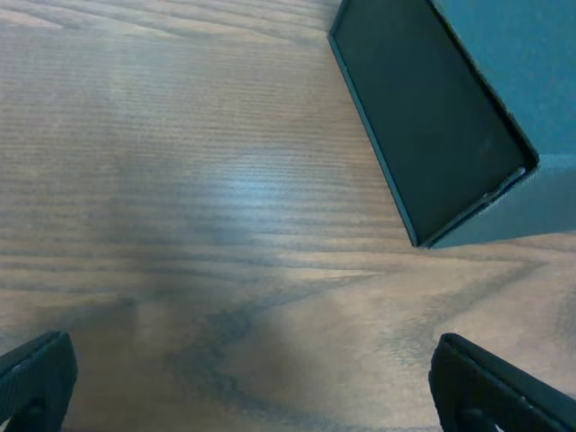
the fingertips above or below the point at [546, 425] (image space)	Above
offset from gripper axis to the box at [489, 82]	Right 104 mm / up 51 mm
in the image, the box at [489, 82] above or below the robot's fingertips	Above
